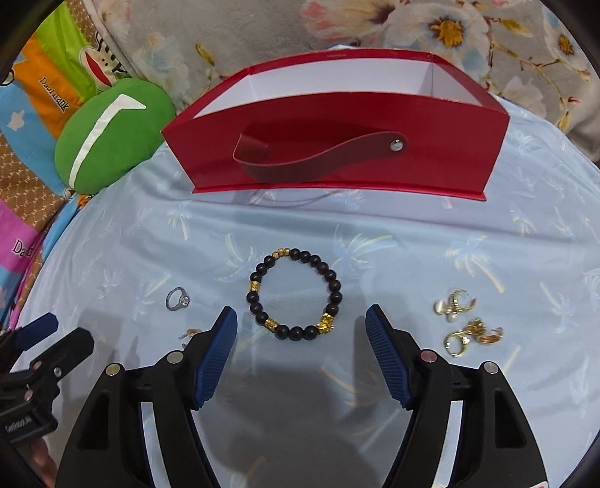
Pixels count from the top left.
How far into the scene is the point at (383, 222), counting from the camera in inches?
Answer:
6
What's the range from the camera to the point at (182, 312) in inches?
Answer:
6
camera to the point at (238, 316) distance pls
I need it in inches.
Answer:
6
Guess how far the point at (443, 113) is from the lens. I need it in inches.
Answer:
5
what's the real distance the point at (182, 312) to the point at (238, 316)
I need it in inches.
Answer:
2
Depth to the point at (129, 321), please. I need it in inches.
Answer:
6
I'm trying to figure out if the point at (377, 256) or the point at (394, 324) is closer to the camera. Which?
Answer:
point at (394, 324)
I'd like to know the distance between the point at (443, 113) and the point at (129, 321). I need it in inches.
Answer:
12
